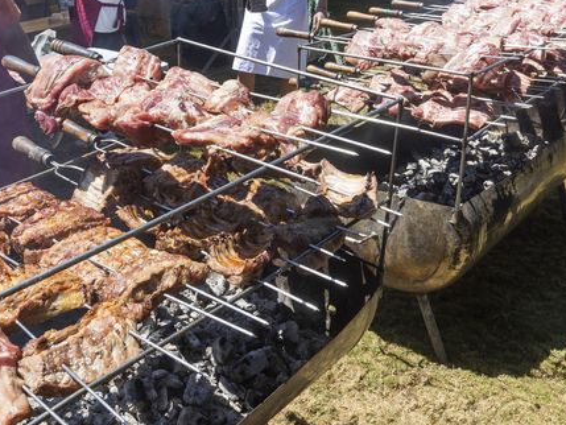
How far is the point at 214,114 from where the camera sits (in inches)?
119

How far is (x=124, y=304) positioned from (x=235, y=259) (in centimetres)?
49

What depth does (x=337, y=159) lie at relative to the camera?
4653 millimetres

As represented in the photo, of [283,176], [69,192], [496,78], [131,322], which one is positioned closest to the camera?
[131,322]

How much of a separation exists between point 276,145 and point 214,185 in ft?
1.06

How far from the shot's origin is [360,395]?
4.30 meters

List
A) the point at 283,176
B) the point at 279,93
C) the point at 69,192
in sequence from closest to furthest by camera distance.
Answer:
the point at 283,176 → the point at 69,192 → the point at 279,93

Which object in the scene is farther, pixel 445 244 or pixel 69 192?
pixel 69 192

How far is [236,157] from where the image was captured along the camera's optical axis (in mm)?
2734

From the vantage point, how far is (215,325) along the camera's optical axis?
9.12 feet

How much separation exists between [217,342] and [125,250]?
1.76 ft

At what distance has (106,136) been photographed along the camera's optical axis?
318 cm

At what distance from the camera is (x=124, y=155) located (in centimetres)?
297

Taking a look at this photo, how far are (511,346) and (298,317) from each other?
2.31 metres

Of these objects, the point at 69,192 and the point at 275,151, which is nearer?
the point at 275,151

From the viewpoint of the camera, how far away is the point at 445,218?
3.91 m

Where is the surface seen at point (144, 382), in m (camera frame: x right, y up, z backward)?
(-0.53, -0.64, -2.48)

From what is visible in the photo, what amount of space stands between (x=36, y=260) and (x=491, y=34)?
3.98m

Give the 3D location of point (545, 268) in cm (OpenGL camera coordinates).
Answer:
(206, -43, -571)

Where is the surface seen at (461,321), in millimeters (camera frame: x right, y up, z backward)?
(1237, -763, -5023)

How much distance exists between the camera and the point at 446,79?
15.6ft

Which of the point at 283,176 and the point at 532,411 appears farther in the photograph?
the point at 532,411

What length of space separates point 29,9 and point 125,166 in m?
11.6
